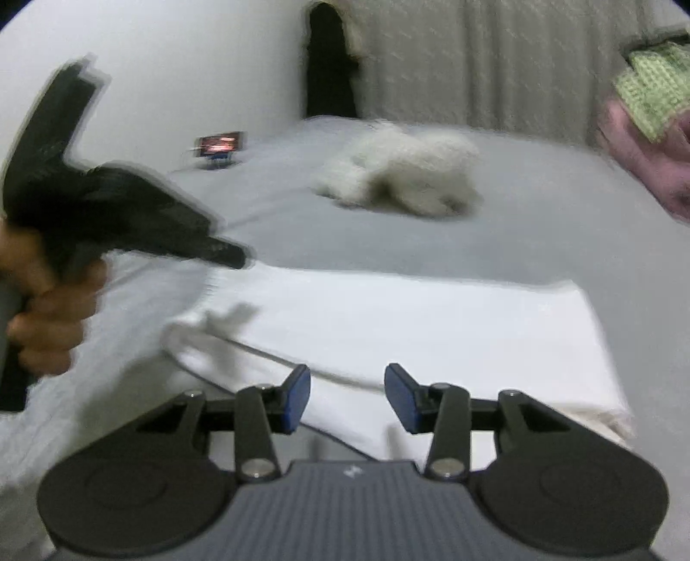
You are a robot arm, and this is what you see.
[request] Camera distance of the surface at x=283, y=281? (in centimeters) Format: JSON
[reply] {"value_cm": 31.5}
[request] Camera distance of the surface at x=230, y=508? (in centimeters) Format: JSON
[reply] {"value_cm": 4.3}
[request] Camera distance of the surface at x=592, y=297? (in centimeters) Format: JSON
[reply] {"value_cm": 26.6}
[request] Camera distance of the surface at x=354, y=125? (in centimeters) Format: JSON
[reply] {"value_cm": 129.2}
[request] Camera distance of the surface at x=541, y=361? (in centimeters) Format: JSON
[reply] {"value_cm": 21.3}
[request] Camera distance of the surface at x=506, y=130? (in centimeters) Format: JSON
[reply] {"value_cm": 188.6}
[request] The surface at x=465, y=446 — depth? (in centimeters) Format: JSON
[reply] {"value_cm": 6.3}
